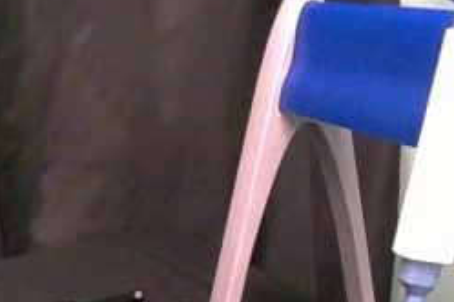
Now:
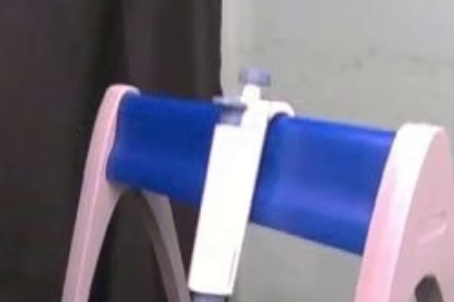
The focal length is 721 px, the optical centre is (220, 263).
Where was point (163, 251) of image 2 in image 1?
[340, 201]
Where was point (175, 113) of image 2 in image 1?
[376, 23]
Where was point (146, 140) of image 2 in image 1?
[335, 60]
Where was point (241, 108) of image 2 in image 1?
out of view
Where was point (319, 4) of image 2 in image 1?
out of view
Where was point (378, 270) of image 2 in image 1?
out of view
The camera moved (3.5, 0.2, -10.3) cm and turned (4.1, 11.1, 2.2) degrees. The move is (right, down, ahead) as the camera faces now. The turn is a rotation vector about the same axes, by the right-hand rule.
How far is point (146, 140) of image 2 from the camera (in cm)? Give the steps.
Match in image 1: (335, 60)
Lens distortion: small
With the camera's turn undone = (335, 60) rotated by (-4.1, -11.1, -2.2) degrees = (187, 115)
Shift in x = 187 − 146 = 41 px
Pixels from centre = 187 − 220 = -33 px
Depth = (focal length × move right − pixels from centre × move ahead) ÷ shift = (721 × 3.5 − (-33) × (-10.3)) ÷ 41 = (2523.5 − 339.9) ÷ 41 = 2183.6 ÷ 41 = 53.3 cm
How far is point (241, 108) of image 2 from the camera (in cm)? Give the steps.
Match in image 1: out of view, so can't triangulate
Estimated depth ≈ 41.9 cm
